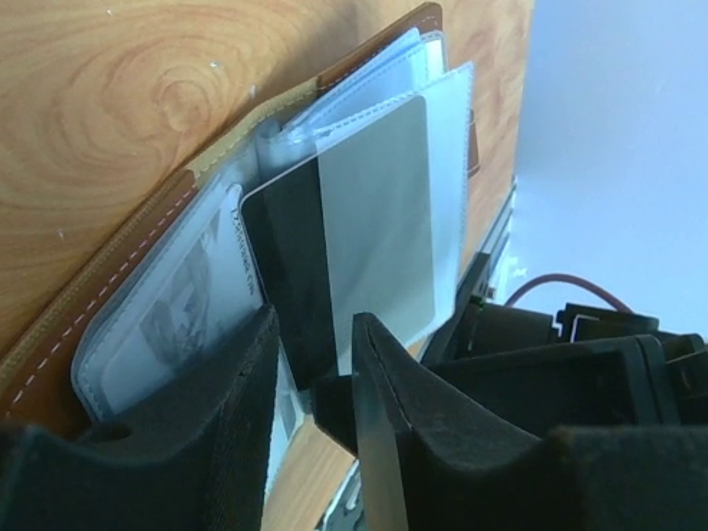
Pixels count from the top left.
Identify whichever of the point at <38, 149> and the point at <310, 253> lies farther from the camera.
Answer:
point at <310, 253>
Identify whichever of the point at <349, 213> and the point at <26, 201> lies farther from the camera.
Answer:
point at <349, 213>
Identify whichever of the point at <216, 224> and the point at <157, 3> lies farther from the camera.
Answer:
point at <216, 224>
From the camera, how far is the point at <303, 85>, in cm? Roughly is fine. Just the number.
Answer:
15
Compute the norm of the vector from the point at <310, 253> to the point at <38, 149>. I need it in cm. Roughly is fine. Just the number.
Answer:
8
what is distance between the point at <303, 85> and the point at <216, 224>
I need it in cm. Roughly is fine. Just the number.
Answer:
5
